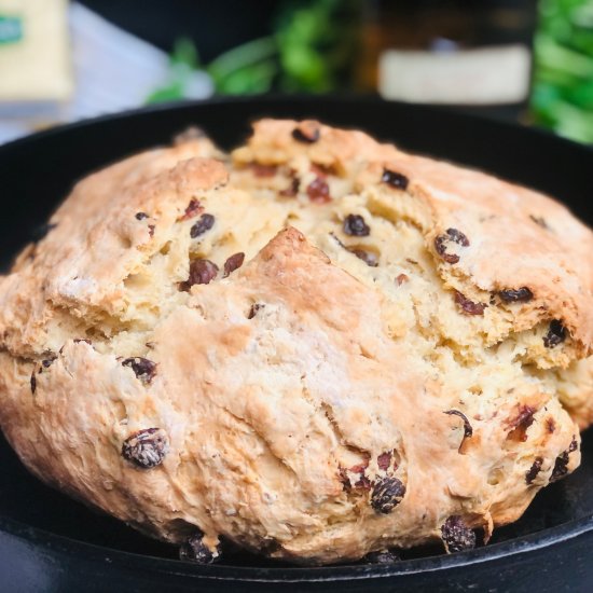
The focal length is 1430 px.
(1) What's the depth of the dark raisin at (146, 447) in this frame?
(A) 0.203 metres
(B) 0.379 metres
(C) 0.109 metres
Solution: (B) 0.379 metres
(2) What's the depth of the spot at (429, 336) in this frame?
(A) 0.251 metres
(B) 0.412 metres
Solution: (B) 0.412 metres
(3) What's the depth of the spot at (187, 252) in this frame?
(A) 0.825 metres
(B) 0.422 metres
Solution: (B) 0.422 metres
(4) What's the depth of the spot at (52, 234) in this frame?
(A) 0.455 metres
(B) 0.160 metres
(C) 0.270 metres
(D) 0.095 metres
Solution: (A) 0.455 metres
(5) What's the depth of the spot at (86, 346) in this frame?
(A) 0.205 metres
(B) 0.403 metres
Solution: (B) 0.403 metres
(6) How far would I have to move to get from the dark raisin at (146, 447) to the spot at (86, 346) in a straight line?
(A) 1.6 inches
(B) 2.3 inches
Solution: (A) 1.6 inches
